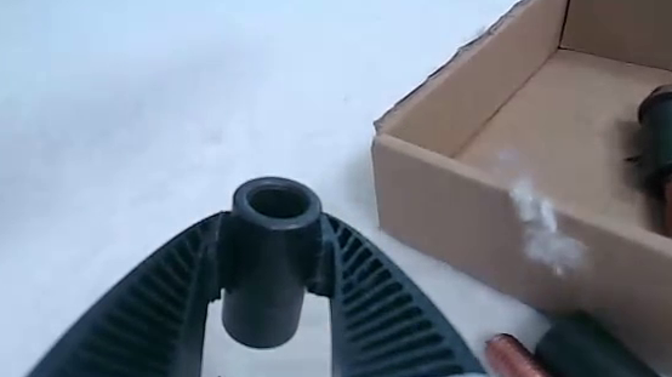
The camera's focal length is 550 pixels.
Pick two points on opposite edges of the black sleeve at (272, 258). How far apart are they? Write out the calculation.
Physical size ≈ 4.1 cm
Edge pixels: (272, 177), (272, 348)
Apparent size = 348 - 177 = 171 px
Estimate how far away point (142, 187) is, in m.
0.241
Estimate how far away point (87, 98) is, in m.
0.320
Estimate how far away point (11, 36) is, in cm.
42.5
